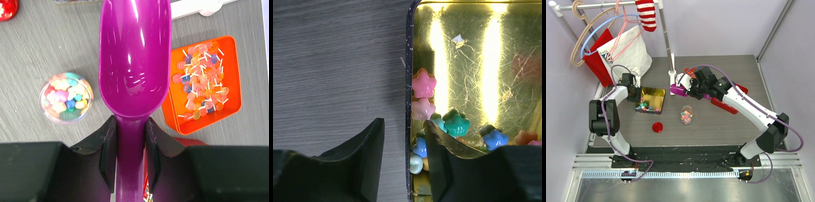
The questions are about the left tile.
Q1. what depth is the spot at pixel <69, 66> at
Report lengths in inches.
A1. Close to 12.5 in.

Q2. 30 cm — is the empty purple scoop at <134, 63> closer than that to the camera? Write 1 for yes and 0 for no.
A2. 1

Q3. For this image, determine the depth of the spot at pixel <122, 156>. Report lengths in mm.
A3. The depth is 128 mm.

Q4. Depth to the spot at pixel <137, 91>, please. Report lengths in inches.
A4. Depth: 5.8 in.

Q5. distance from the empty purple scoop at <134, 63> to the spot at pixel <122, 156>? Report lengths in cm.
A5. Roughly 8.4 cm.

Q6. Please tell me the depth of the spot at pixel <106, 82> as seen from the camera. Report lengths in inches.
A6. Maybe 5.5 in.

